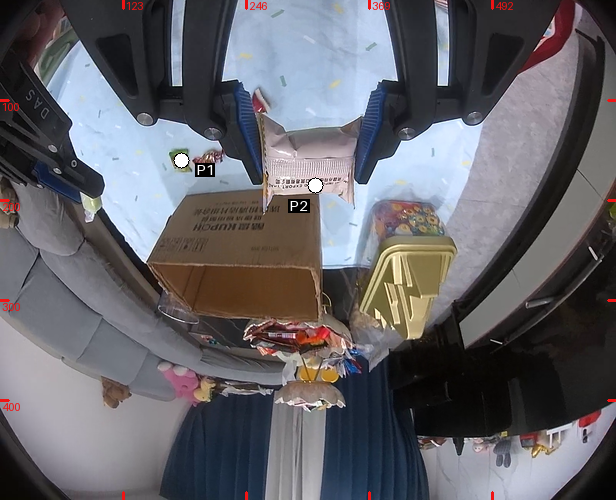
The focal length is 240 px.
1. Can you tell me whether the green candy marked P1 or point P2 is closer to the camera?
Point P2
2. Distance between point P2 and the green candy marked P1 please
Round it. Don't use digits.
Twenty-nine centimetres
